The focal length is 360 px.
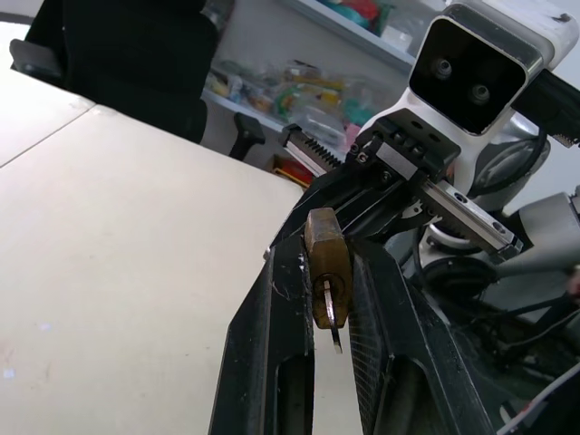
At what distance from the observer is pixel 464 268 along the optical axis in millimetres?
308

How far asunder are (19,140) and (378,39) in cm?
108.0

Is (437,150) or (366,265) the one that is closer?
(366,265)

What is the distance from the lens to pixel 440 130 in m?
0.157

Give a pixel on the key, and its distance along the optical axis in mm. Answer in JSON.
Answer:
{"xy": [330, 314], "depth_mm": 83}

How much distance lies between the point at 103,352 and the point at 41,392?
1.55 inches

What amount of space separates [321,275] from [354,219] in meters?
0.060

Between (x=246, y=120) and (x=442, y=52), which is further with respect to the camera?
(x=246, y=120)

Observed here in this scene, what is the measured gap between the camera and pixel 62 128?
1.513ft

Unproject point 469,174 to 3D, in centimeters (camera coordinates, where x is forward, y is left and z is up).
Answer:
(17.7, -9.0, 2.2)

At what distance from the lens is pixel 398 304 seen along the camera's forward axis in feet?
0.219

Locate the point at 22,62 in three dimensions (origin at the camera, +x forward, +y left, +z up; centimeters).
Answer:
(75.9, 57.4, 33.7)

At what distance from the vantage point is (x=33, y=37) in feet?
2.831

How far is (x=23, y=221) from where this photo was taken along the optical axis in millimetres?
289

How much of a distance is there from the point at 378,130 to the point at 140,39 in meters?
0.943

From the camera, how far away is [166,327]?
0.263 m

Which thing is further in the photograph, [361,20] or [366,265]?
[361,20]

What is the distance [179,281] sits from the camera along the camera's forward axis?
312 millimetres
